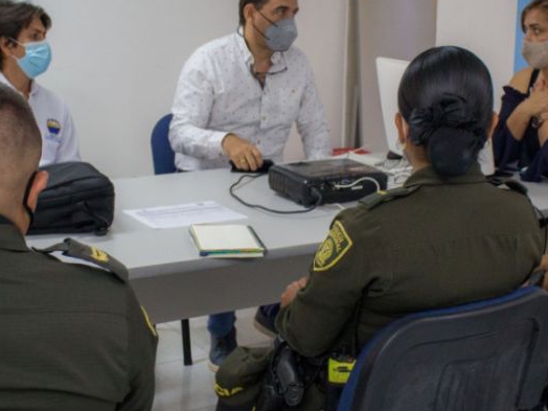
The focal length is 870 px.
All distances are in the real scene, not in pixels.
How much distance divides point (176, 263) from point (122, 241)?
0.72 ft

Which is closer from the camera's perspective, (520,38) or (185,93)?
(185,93)

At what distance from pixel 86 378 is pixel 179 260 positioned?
899 mm

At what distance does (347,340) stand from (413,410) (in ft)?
0.58

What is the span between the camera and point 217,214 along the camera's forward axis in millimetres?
2465

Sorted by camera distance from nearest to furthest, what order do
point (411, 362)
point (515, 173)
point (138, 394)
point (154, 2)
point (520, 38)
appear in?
1. point (138, 394)
2. point (411, 362)
3. point (515, 173)
4. point (520, 38)
5. point (154, 2)

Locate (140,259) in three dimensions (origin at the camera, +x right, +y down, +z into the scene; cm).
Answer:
(-31, 13, 203)

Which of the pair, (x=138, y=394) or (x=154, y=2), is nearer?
(x=138, y=394)

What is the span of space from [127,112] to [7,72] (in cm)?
173

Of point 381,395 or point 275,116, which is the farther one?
point 275,116

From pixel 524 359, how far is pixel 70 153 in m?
2.02

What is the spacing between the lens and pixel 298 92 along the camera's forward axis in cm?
347

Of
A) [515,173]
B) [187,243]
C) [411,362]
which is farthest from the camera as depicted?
[515,173]

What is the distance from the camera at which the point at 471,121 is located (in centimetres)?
166

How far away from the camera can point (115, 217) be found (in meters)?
2.43

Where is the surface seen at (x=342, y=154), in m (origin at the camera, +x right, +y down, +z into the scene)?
(0.31, -0.23, 4.00)

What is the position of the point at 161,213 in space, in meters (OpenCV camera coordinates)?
(-0.32, 0.02, 2.47)

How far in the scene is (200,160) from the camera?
3.32 meters

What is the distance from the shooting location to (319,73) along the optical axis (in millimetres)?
5477

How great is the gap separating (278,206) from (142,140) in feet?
7.92

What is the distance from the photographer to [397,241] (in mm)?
1540

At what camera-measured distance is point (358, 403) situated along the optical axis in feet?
5.00

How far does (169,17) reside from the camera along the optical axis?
4.80m
